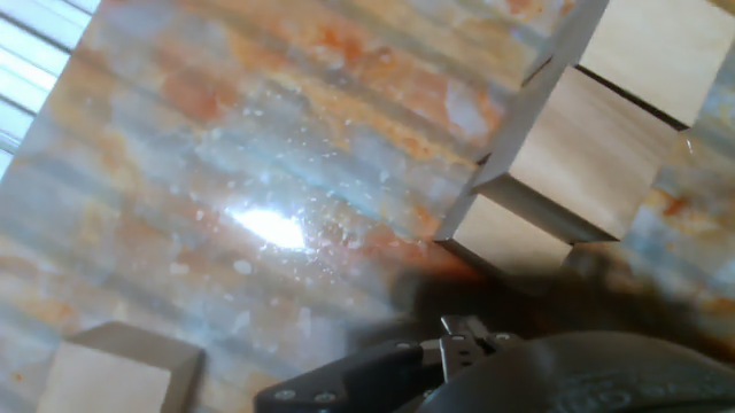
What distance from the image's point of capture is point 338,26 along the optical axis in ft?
1.14

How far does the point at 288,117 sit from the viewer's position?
34.1cm

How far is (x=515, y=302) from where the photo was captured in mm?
345

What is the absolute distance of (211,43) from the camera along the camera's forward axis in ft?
1.12

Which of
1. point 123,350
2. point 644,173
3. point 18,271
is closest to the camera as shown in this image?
point 644,173

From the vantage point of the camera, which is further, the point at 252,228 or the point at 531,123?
the point at 252,228

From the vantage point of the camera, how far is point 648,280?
0.35m

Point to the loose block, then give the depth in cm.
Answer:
(110, 373), 26.3 cm

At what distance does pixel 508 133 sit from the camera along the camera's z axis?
292 millimetres

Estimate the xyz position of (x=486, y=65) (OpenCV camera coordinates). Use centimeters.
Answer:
(7.6, -9.7, 35.4)

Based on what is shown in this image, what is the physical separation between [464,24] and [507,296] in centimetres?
18.6

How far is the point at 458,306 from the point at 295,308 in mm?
107

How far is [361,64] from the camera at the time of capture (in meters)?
0.35

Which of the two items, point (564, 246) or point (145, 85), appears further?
point (145, 85)

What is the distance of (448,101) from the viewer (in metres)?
0.35

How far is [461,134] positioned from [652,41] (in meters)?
0.13

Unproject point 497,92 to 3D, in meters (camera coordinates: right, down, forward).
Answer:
(0.084, -0.079, 0.354)

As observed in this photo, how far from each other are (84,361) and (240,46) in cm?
20.8
